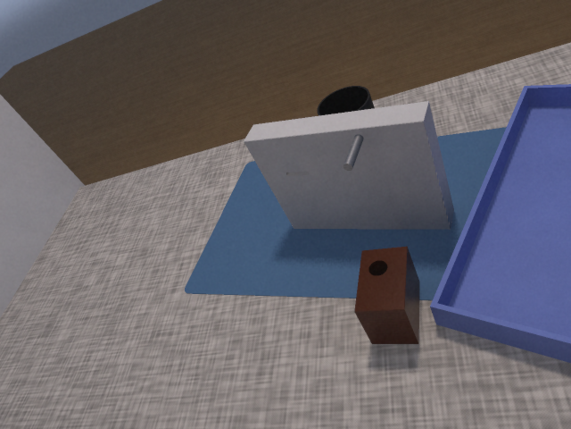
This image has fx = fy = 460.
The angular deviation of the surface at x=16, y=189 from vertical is 0 degrees.
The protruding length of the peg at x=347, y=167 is 1.5 inches.
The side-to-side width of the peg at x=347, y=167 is 0.3 inches.
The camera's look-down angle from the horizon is 39 degrees.
